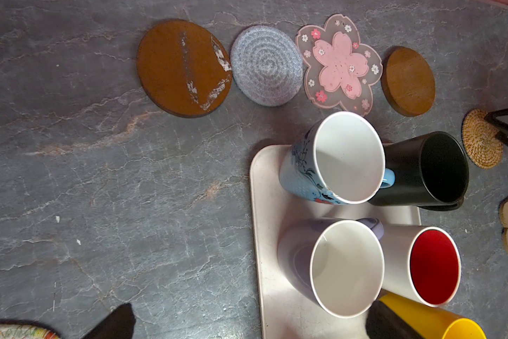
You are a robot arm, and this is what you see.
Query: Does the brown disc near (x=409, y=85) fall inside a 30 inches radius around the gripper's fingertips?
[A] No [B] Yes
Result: [B]
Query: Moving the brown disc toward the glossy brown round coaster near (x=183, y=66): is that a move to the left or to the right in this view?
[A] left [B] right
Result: [A]
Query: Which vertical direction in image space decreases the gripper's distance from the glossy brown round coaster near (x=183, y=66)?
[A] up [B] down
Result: [A]
